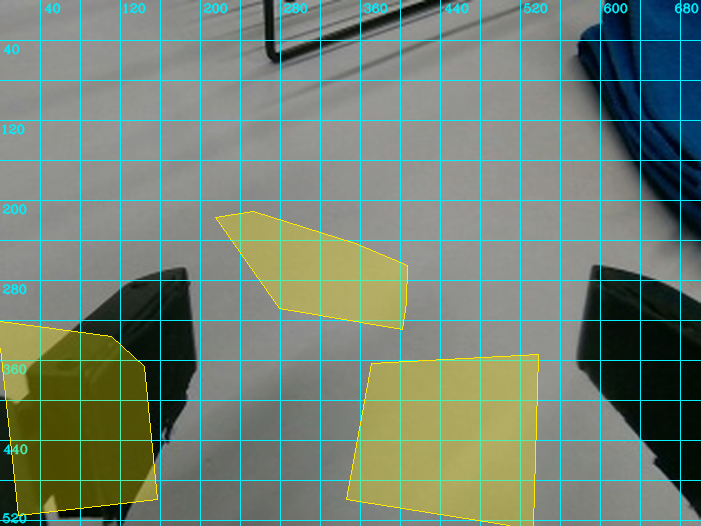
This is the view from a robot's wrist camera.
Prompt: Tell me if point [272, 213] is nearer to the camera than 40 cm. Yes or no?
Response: Yes.

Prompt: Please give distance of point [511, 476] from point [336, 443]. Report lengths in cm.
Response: Approximately 4.9 cm.

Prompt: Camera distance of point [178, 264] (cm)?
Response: Approximately 15.8 cm.

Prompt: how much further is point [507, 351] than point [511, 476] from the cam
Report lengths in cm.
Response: Approximately 2.2 cm.

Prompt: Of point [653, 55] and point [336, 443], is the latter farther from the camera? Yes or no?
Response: No.

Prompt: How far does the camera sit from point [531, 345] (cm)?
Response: Approximately 15.5 cm.

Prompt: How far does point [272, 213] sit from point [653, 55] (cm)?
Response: Approximately 19.9 cm.

